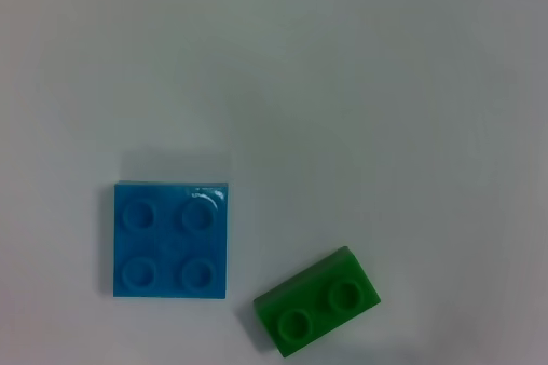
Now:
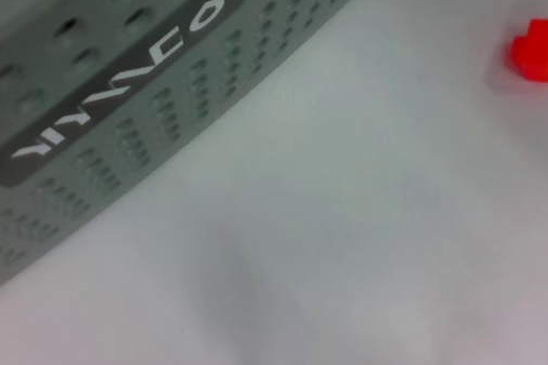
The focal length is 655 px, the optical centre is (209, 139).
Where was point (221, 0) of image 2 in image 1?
out of view
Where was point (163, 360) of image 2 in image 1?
out of view
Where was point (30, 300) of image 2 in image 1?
out of view
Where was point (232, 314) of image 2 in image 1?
[67, 75]
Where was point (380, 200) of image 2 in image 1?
out of view
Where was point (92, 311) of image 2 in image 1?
out of view
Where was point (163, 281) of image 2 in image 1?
out of view
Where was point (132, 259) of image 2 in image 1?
out of view
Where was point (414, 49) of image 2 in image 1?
out of view
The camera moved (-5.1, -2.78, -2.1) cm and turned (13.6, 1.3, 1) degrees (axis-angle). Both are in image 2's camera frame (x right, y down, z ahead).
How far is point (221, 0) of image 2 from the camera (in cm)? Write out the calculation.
In image 1: out of view, so can't triangulate
Depth by eye ≈ 11.4 cm
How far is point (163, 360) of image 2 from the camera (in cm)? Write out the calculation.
In image 1: out of view, so can't triangulate
Depth by eye ≈ 20.1 cm
